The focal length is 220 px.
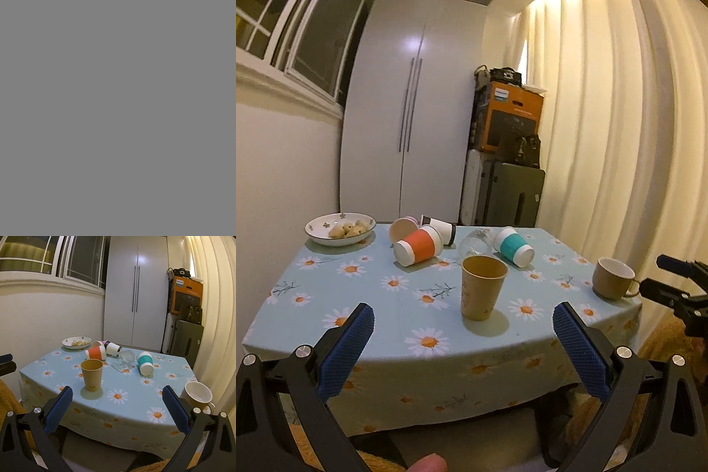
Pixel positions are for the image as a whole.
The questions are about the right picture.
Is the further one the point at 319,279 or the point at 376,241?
the point at 376,241

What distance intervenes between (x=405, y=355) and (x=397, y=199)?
64.50 inches

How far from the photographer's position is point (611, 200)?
1.01m

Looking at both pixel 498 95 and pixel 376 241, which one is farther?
pixel 498 95

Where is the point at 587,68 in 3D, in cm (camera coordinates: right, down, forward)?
(74.5, -107.7, 99.0)

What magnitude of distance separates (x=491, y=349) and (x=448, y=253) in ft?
1.00

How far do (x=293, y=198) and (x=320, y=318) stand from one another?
87.1 cm

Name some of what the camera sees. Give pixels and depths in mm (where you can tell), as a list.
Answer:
- beige mug (613, 278): 406 mm
- brown paper cup (482, 287): 308 mm
- black-and-white cup (441, 228)
- clear glass (475, 243)
- pink cup (403, 227): 525 mm
- teal-sleeved cup (513, 247): 528 mm

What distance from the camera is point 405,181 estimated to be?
1707 millimetres

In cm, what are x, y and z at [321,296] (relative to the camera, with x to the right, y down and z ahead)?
(-25.8, 10.3, 31.3)

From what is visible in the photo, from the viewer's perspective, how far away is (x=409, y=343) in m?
0.27

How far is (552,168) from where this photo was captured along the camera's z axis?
4.681 feet

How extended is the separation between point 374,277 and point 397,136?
1.48 m

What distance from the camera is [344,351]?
0.234 feet

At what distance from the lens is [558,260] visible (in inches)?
23.66

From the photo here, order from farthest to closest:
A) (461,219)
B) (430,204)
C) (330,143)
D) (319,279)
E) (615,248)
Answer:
(461,219), (430,204), (330,143), (615,248), (319,279)

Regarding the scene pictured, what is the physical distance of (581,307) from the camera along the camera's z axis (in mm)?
399

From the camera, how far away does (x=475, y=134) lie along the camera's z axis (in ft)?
5.43
